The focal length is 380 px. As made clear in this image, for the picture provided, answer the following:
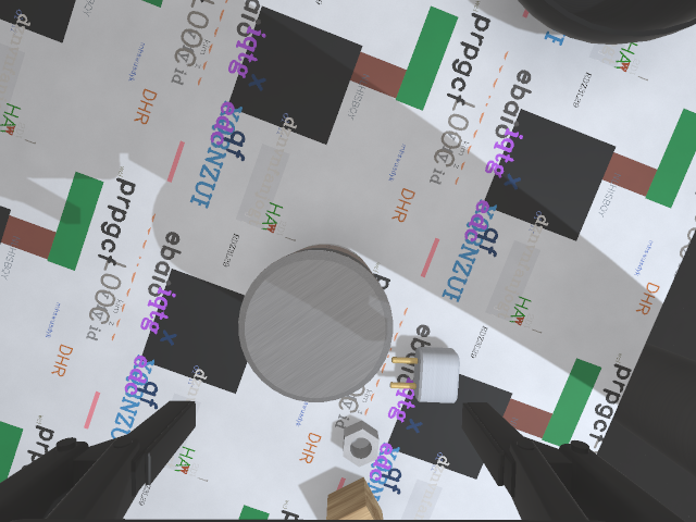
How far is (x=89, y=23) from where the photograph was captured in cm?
27.3

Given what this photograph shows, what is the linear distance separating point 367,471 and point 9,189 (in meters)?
0.341

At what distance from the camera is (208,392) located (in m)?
0.294

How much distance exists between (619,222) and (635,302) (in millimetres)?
63

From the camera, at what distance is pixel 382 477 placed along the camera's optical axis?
0.989 ft

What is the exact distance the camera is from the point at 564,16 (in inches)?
8.71

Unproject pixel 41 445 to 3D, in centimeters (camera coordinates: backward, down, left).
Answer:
(-29.6, 14.2, 23.6)

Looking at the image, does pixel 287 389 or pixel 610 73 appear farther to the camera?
pixel 610 73

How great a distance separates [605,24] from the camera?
265mm

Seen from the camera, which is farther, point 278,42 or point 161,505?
point 161,505

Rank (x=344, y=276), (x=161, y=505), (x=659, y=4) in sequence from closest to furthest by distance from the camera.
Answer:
(x=344, y=276)
(x=659, y=4)
(x=161, y=505)

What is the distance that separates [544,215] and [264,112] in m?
0.220

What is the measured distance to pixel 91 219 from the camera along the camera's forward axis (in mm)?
283

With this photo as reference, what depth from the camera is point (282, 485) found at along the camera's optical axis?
301mm

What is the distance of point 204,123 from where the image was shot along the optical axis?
279 millimetres

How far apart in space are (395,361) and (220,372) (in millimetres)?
133

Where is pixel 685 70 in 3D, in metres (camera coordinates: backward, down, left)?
(-0.280, -0.139, -0.246)
